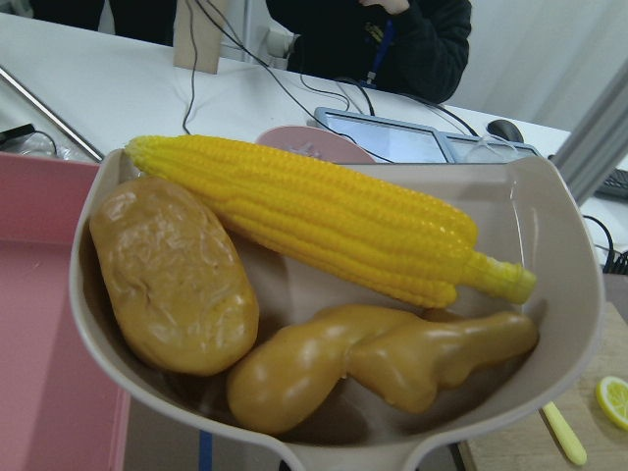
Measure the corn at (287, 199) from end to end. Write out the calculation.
Real span ≈ 19.1 cm
Edges: (131, 141), (530, 290)
Span in pixels = sqrt((530 - 131)^2 + (290 - 141)^2) = 426 px
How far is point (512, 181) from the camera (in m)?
0.260
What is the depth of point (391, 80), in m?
1.183
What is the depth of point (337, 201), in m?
0.186
